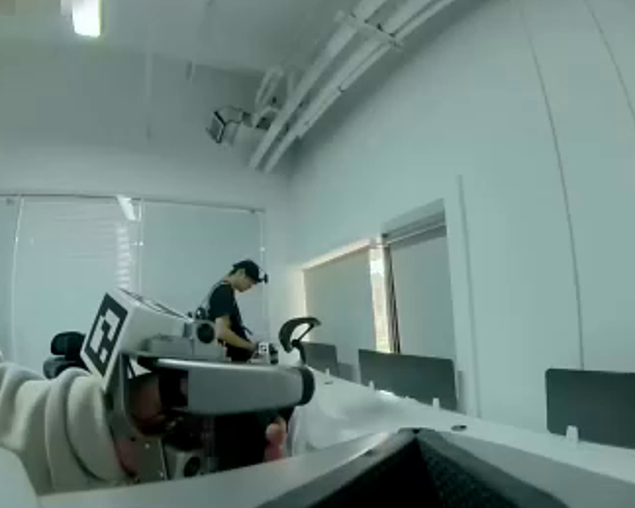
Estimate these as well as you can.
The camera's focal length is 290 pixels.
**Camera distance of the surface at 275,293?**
about 316.7 cm

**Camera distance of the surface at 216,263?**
about 304.0 cm

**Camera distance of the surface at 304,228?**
about 296.5 cm

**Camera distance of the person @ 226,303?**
about 223.3 cm

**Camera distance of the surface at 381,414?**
about 125.3 cm

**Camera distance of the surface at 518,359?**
about 92.0 cm

